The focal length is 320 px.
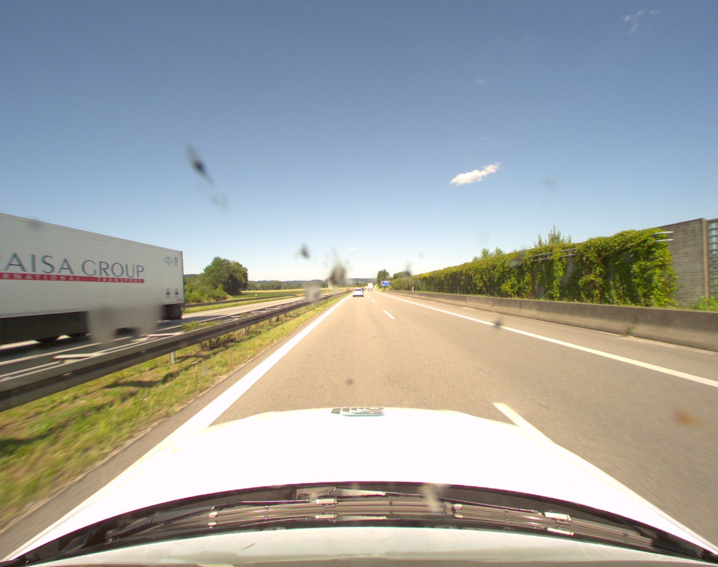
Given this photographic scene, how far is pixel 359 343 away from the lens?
902 centimetres

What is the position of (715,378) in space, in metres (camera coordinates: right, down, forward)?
(5.76, 1.51, 5.32)

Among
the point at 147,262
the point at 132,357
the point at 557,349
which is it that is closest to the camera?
the point at 132,357

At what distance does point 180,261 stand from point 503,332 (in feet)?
54.2

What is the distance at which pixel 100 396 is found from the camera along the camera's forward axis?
477cm

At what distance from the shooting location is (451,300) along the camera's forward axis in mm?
28610

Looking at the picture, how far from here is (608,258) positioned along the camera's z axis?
1317 centimetres

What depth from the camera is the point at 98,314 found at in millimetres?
11991

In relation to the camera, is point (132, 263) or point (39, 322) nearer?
point (39, 322)

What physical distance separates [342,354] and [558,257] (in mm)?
13769

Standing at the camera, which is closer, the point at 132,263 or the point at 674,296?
the point at 674,296

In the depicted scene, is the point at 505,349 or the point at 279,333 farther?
the point at 279,333

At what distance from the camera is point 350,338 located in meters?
10.1

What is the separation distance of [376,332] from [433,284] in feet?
109

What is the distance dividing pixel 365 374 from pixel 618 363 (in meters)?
4.96

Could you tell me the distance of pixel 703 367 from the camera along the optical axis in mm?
6066

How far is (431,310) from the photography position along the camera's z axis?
69.7 ft

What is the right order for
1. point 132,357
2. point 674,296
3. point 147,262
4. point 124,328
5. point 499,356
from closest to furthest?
1. point 132,357
2. point 499,356
3. point 674,296
4. point 124,328
5. point 147,262

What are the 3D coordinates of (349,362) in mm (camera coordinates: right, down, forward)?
(-205, 1652, 6812)

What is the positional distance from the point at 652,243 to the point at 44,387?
15.5 m

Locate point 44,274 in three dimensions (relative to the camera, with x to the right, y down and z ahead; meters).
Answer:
(-9.81, -0.29, 9.90)

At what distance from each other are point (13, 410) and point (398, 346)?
23.1 ft

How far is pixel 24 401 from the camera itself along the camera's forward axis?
3.19m
